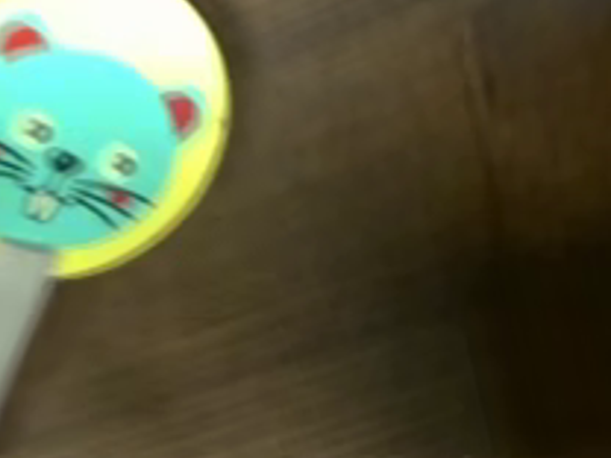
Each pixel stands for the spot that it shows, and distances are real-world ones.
Q1. what is distance between pixel <318, 424> and pixel <409, 16>
Round it. Tell me briefly.
A1. ~7 centimeters

Q2. Depth estimate for pixel <27, 4>, please. Round it. Tell me briefly.
A2. Around 12 centimeters.

Q3. How far into the scene is pixel <157, 239>, counting from the camera? Round it. Tell me briefly.
A3. Looks like 16 centimeters.

